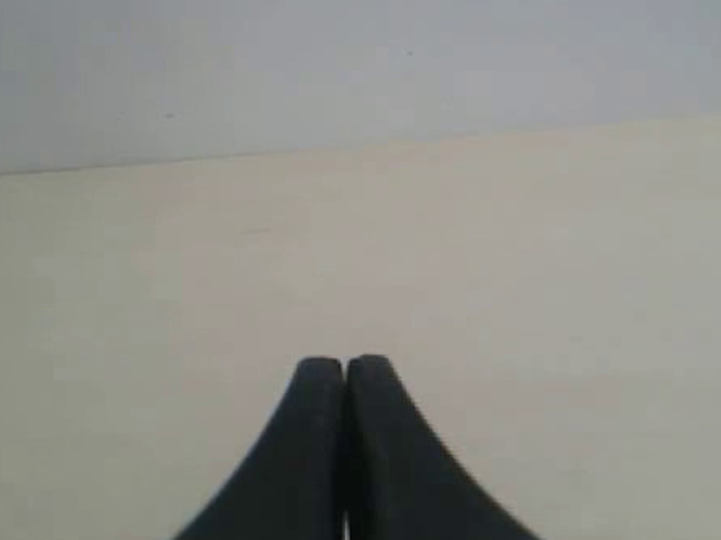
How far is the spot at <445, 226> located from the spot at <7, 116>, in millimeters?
392 mm

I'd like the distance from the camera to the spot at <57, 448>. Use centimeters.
40.5 cm

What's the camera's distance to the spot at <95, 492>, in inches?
15.0 in

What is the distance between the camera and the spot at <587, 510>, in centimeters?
36.2 cm

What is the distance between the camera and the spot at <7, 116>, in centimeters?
67.2 cm

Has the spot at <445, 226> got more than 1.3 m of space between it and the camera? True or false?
false

